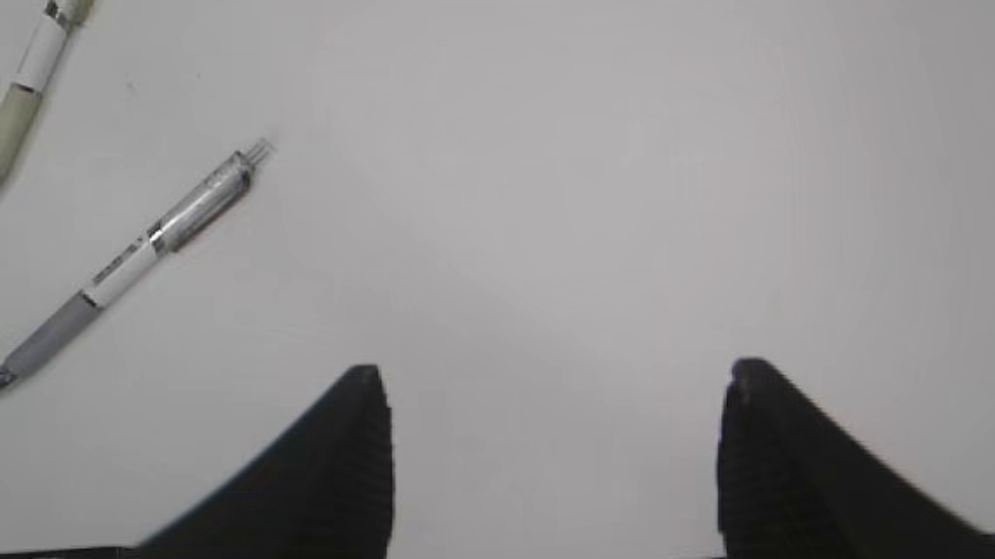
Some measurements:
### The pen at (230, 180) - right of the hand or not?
No.

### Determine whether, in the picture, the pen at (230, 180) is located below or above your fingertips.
Above.

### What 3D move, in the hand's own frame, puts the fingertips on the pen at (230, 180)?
Left 13.4 cm, down 6.9 cm, forward 24.6 cm.

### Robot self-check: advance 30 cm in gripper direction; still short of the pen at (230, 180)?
No.

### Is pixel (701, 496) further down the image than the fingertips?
Yes.

